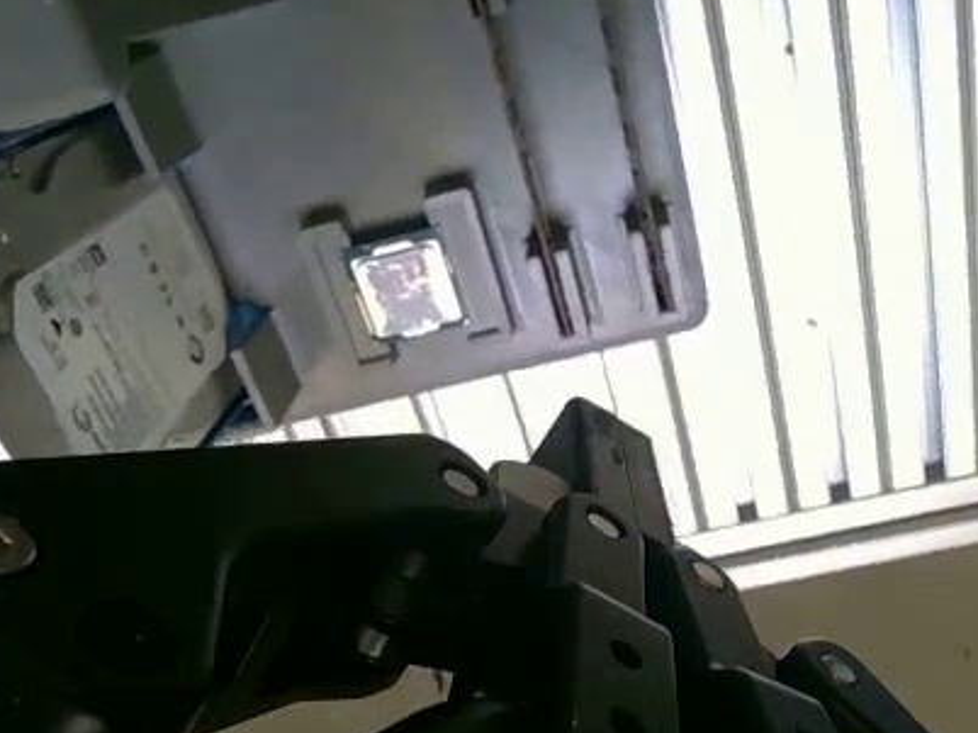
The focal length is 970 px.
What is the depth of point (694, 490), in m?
0.41
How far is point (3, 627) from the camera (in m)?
0.07
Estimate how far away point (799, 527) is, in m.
0.42
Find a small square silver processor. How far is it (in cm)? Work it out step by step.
Position in the image: (405, 281)
Edge pixels: (392, 239), (419, 335)
Apparent size = √((419 - 392)² + (335 - 239)²) = 100 px
Physical size ≈ 3.5 cm
Distance from the camera = focal length × physical size / apparent size = 970 × 3.5 / 100 = 34.0 cm
